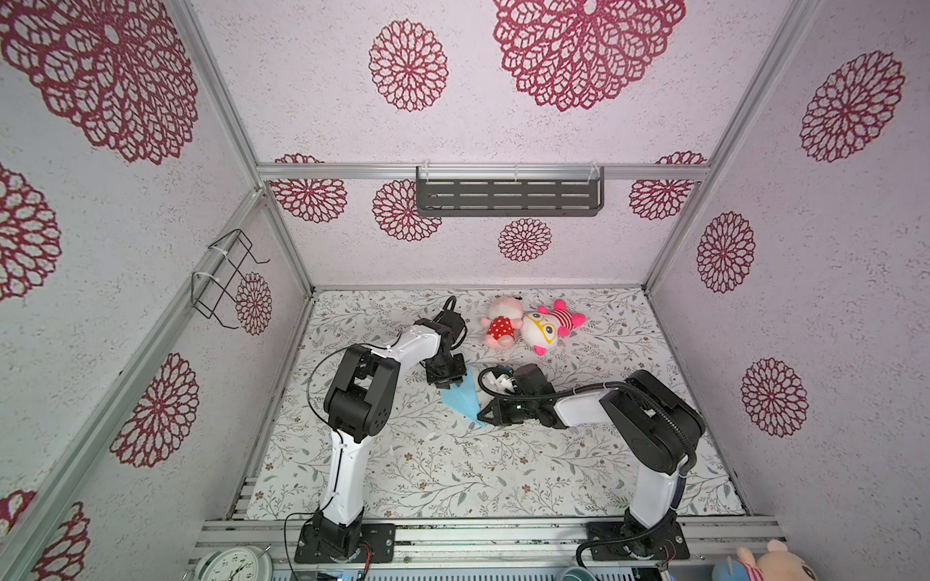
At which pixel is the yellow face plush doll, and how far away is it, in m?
(541, 328), 1.025 m
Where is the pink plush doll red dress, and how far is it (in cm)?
(505, 313), 108.2 cm
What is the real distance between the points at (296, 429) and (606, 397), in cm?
75.8
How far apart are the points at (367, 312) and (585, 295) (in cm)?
73.4
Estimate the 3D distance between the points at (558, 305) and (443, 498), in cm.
64.0
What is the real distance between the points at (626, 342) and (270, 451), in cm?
102.7
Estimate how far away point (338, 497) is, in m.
0.62
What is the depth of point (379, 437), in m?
0.91
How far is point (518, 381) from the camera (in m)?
0.81
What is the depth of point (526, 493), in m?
0.82
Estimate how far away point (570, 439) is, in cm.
90.4
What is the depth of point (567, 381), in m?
1.01
